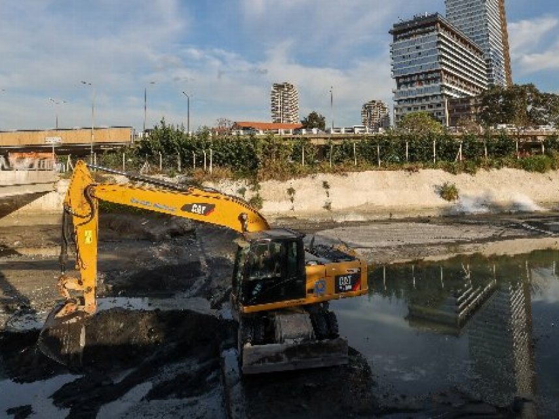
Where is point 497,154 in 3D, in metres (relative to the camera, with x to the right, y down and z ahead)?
(25.81, -6.47, 47.99)

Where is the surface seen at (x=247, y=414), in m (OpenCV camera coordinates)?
(-0.56, 3.68, 7.67)

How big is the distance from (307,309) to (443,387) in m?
3.47

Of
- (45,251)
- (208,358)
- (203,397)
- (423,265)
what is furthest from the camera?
(45,251)

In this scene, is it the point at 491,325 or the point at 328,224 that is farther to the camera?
the point at 328,224

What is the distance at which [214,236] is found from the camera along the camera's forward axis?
27.8m

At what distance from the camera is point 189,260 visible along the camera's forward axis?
21.2m

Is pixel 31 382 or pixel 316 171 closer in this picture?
pixel 31 382

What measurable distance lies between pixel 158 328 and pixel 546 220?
101 feet

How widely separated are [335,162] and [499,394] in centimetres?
3945

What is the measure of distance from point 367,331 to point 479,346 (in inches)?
115

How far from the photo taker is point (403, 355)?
991 centimetres

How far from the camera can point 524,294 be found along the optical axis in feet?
46.8

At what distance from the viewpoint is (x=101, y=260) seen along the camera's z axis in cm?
2108

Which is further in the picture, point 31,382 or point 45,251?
point 45,251

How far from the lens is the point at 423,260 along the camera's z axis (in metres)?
20.1

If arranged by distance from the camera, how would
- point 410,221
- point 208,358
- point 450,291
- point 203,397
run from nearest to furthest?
point 203,397 < point 208,358 < point 450,291 < point 410,221

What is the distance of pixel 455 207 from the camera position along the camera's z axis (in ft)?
122

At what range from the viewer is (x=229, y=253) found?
912 inches

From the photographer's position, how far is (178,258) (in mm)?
21764

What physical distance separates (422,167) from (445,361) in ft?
114

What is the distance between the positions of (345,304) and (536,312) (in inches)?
233

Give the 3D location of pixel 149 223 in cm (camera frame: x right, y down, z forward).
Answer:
(-910, 99, 3063)
